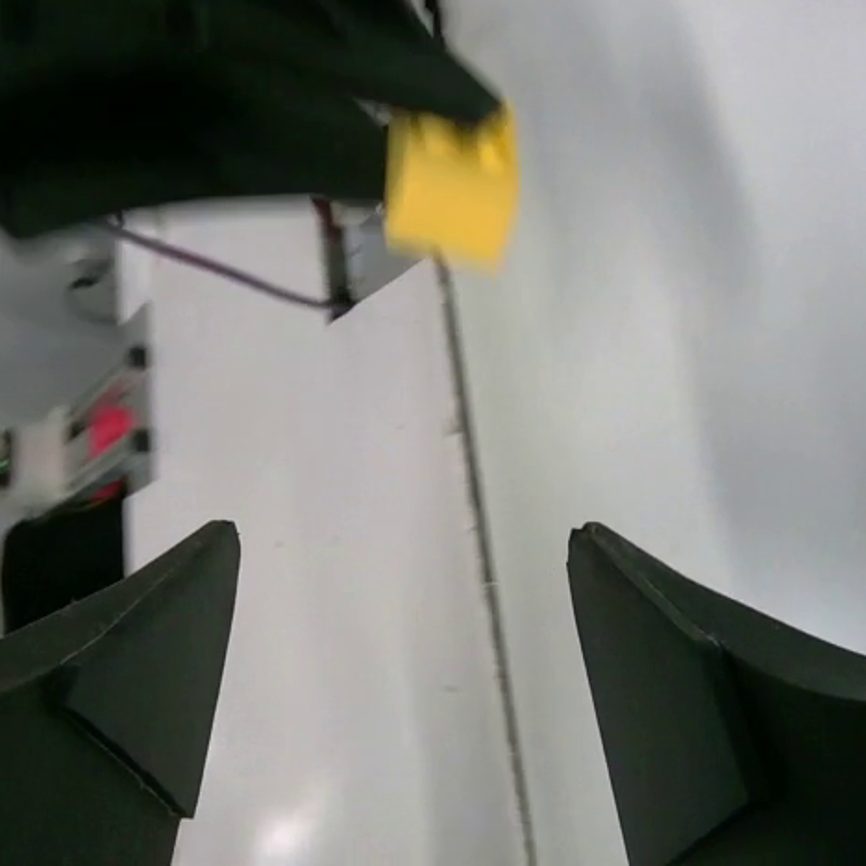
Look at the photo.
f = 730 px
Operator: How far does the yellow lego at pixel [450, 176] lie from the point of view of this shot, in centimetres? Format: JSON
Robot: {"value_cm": 18.6}
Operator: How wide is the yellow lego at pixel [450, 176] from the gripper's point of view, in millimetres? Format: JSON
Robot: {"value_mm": 35}
